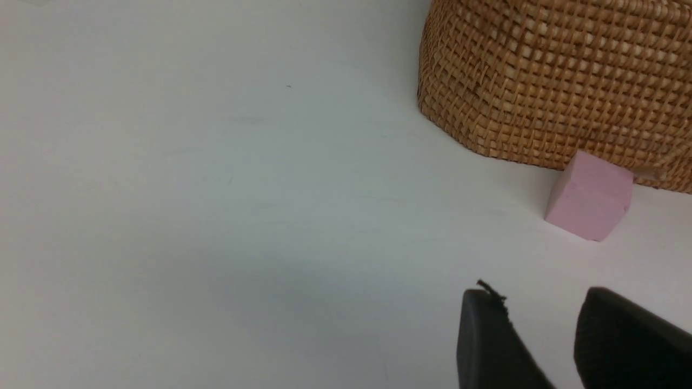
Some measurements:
Any idea how far the pink cube seen at (589, 195) is from the point at (473, 116)? Roughly is fine. Straight line: 9cm.
Any idea how far the point at (321, 91) is from the point at (236, 113)? Roughly is fine. Straight line: 7cm.
Any idea how far the point at (601, 62) is from the point at (627, 140)? Roughly is fine. Straight line: 6cm.
Any idea how far the point at (246, 46) is from the point at (244, 25)? Roughly is fine. Straight line: 3cm.
From the camera, how far is the pink cube seen at (589, 195)? Roughly is fine. Maybe 27cm.
